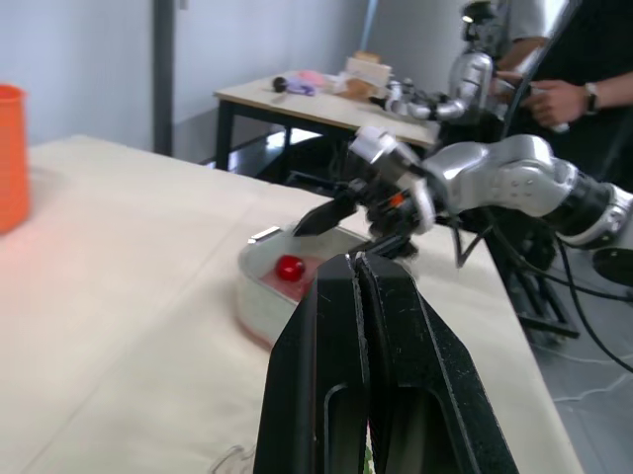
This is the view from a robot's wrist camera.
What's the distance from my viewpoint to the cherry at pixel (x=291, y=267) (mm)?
The depth is 391 millimeters.

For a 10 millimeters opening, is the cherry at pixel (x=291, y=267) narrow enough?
no

